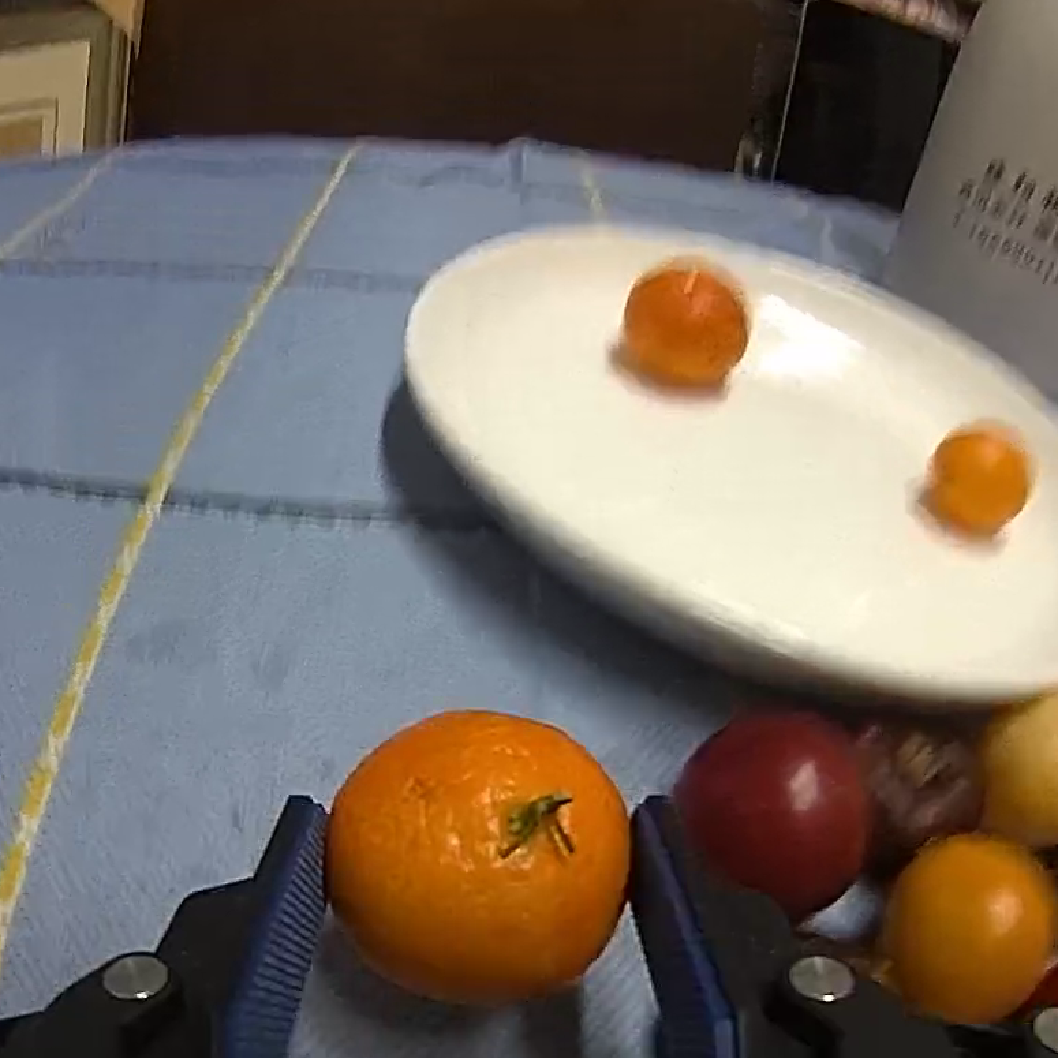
- In camera depth, does carrying the white thermos jug to the small orange at (475, 837) take it farther from the lens or closer to the lens?
- closer
- From the viewpoint of the camera, is the small orange at (475, 837) to the right or left of the white oval plate at (756, 523)?
- left
- Does the small orange at (475, 837) have a width above 9 centimetres? Write 1 for yes and 0 for no.
- 0
